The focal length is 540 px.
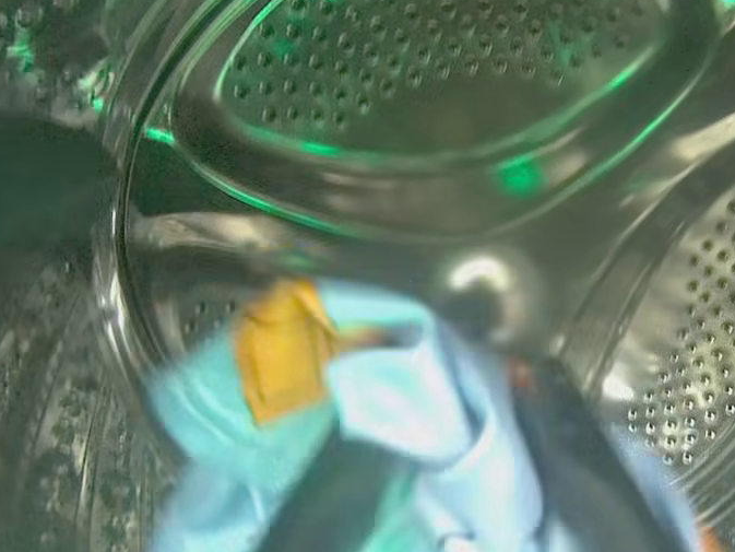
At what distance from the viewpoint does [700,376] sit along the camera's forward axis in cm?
33.1

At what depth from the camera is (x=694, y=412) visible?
336 millimetres

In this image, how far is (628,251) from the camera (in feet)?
1.072

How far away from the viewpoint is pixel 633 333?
0.337 meters

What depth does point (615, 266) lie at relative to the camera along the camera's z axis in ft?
1.087

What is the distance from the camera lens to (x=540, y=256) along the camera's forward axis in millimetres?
337

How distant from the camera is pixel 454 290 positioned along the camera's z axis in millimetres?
351
